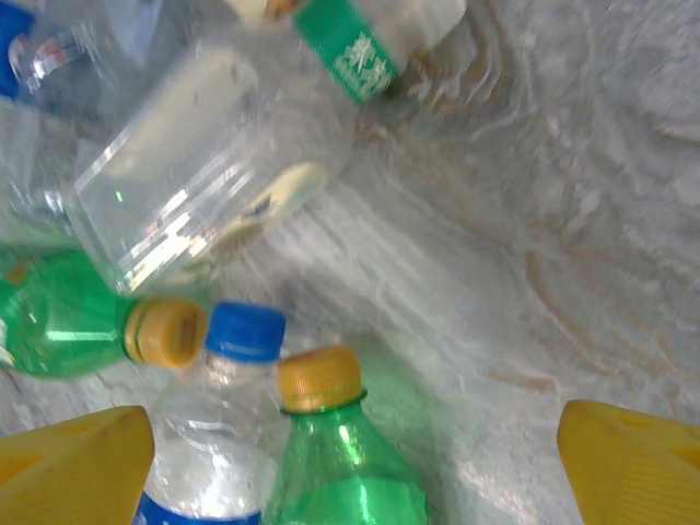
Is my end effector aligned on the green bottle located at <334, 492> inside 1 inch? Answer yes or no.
no
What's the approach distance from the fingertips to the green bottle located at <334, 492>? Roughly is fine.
3 centimeters
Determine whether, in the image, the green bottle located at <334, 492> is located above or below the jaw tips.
below
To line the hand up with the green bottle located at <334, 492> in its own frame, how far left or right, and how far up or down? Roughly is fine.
1 centimeter left / 6 centimeters down
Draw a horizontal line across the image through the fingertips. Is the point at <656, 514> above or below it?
below
